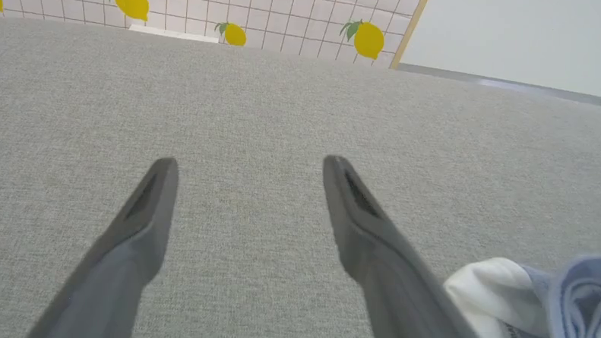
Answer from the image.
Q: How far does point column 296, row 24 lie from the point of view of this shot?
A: 91 centimetres
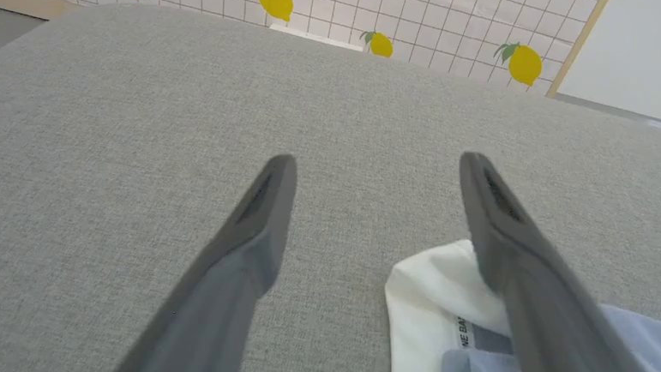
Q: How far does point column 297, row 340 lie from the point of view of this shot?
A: 21 centimetres
